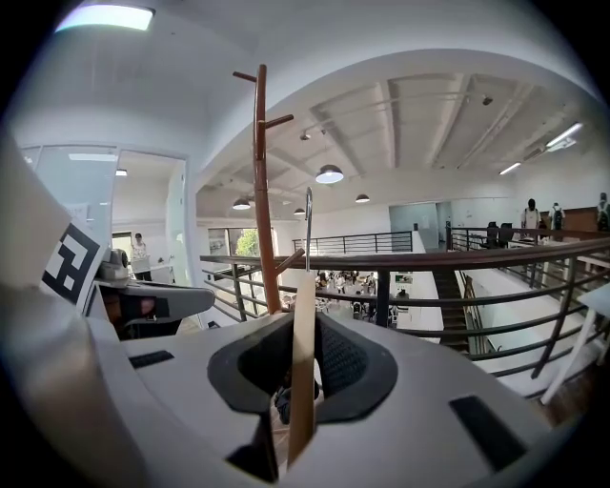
Am I right that point (337, 264) is closer to the camera than point (225, 250), or not? Yes
What is the distance between the camera and point (409, 136)? Roughly 3.10m
What's the 3D distance point (225, 250) to point (421, 172)? Roughly 8.49m
Can you estimate how far point (328, 171) is from point (420, 181)? Roughly 4.64m
